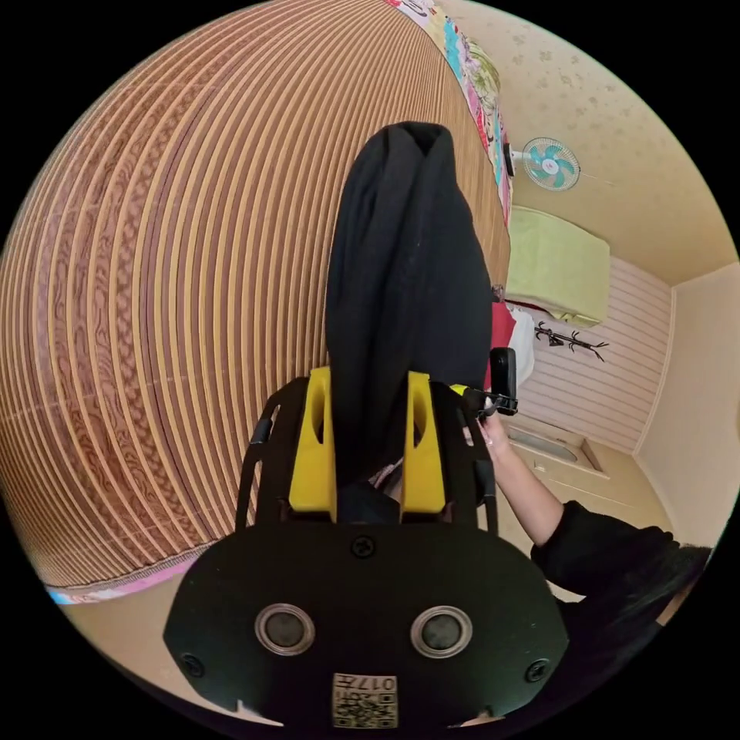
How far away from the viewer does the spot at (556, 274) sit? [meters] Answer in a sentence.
The depth of the spot at (556, 274) is 1.324 meters.
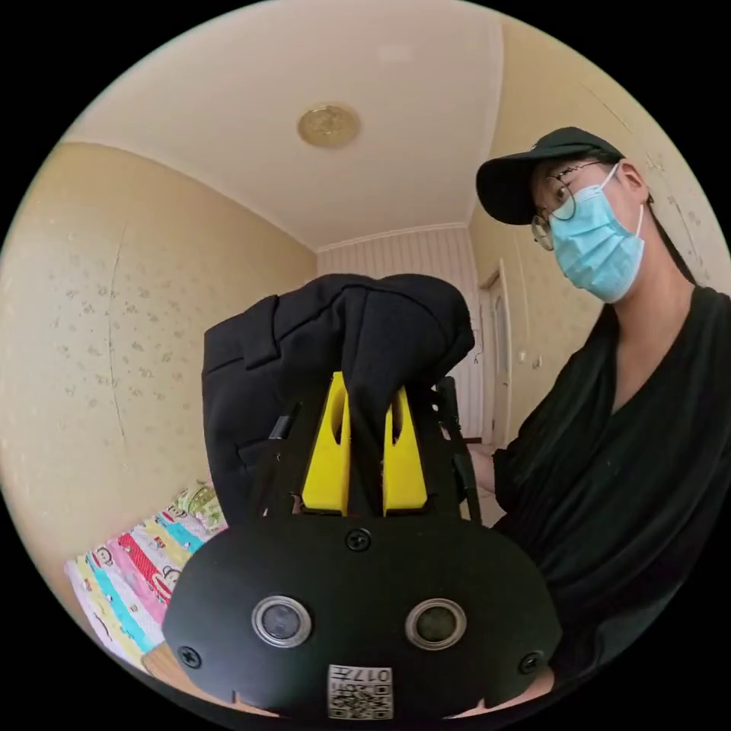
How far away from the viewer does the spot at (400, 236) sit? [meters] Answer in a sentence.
The depth of the spot at (400, 236) is 2.139 meters.
